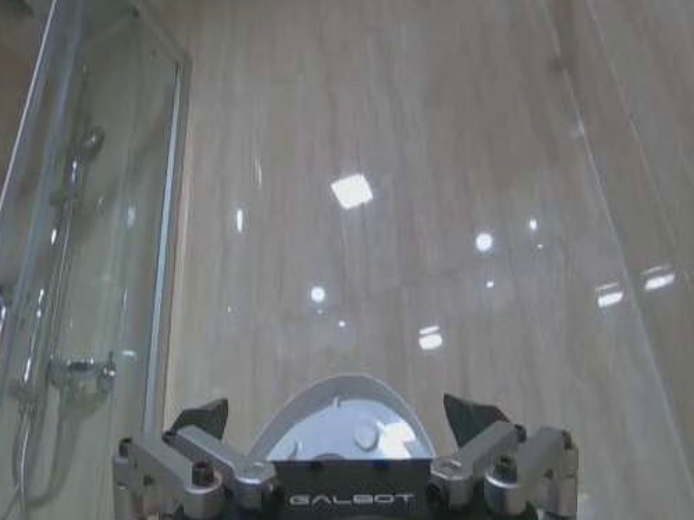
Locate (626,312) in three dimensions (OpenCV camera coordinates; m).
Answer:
(0.487, 0.069, 0.803)

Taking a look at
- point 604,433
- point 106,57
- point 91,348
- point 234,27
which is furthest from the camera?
point 234,27

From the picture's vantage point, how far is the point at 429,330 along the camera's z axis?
3.054ft

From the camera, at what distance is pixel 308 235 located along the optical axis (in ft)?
3.751

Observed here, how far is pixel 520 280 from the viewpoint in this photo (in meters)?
0.885

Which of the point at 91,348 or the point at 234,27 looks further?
the point at 234,27

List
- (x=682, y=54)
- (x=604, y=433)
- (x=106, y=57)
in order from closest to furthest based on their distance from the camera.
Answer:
(x=682, y=54), (x=604, y=433), (x=106, y=57)

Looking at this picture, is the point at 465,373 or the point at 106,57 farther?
the point at 106,57

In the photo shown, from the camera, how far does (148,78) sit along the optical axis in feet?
4.608

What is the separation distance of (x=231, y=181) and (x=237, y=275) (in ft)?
0.790

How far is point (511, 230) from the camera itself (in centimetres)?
94.0

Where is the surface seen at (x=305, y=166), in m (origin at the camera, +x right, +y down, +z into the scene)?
(-0.111, -0.189, 1.220)

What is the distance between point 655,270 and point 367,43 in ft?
2.774

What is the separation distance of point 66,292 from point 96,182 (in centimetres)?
25.3

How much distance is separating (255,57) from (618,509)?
1289mm

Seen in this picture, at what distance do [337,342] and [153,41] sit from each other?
3.285 feet

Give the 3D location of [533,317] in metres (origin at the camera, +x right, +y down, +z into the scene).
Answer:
(0.348, 0.082, 0.855)

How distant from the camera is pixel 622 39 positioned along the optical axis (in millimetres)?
669

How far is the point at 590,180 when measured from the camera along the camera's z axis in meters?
0.912

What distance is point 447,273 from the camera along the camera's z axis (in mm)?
963

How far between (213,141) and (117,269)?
1.413 ft

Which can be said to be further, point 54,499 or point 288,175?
point 288,175

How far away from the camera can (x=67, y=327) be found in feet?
3.232
